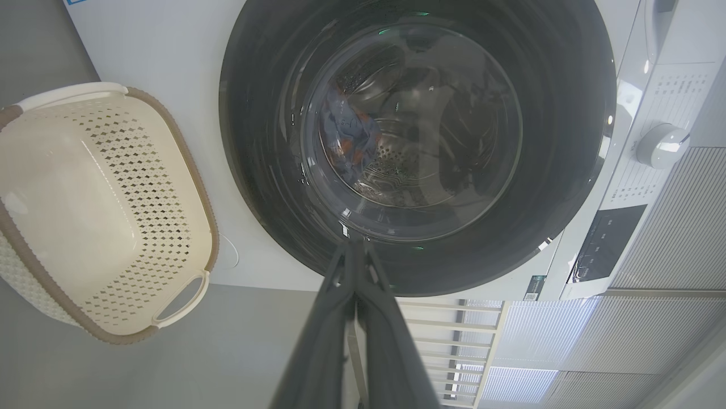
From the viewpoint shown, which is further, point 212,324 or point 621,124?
point 212,324

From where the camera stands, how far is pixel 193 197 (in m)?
0.437

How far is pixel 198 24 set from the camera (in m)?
0.323

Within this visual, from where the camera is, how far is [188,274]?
432mm

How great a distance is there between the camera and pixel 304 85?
13.36 inches

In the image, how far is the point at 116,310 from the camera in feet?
1.181

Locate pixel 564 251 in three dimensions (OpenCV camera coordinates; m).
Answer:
(0.308, 0.083, 0.412)

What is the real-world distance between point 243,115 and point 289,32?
111mm

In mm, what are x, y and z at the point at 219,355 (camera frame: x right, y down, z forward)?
(-333, 372, 638)

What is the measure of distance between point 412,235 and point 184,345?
50.3 centimetres

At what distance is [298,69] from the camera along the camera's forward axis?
1.044 feet

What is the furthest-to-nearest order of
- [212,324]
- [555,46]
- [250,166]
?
[212,324]
[250,166]
[555,46]

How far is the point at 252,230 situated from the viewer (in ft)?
1.592

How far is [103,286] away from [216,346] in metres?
0.324

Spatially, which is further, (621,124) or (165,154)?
(165,154)

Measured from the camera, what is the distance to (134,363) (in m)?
0.436

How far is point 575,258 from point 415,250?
0.815 feet

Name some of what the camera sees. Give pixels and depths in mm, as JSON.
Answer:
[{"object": "white dial", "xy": [661, 146], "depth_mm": 311}]
